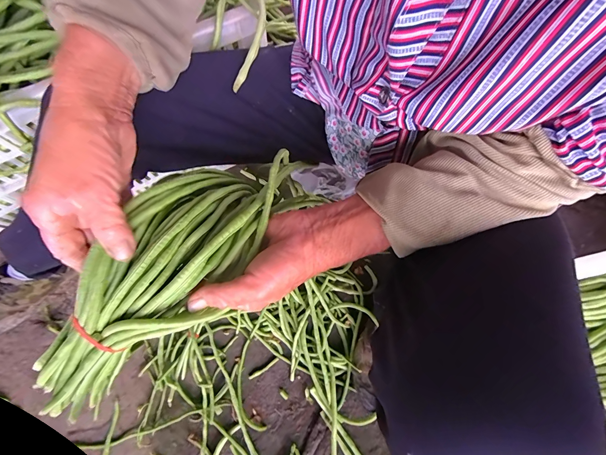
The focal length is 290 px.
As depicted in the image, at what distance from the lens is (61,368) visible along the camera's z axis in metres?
0.22

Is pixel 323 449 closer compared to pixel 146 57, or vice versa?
pixel 146 57

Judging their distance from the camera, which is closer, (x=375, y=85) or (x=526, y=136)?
(x=526, y=136)

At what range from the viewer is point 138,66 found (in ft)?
0.73

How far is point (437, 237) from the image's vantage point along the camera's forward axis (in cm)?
22.4

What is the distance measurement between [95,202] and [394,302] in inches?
14.38

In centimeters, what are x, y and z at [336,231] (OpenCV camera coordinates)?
(2.8, 0.3, 24.1)

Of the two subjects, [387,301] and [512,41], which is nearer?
[512,41]

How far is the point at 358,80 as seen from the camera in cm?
27.1

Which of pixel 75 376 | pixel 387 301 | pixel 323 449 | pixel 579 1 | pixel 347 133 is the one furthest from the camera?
pixel 323 449

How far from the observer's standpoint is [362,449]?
486 millimetres

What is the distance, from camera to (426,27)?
189 mm

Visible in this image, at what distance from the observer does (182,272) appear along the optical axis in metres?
0.22

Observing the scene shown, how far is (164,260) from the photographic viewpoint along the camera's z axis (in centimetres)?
22.9

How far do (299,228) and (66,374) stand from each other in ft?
0.67

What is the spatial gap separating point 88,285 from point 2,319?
481mm

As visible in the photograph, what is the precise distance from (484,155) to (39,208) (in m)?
0.33

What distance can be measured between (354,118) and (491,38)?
0.499 feet

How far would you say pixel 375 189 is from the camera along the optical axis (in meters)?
0.25

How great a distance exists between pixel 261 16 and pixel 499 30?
10.55 inches

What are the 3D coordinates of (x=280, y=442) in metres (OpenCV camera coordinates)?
(-0.038, 0.361, 0.493)

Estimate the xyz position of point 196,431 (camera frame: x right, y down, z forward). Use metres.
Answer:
(-0.182, 0.349, 0.503)

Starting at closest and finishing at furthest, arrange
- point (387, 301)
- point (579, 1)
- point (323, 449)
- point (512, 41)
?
point (579, 1)
point (512, 41)
point (387, 301)
point (323, 449)
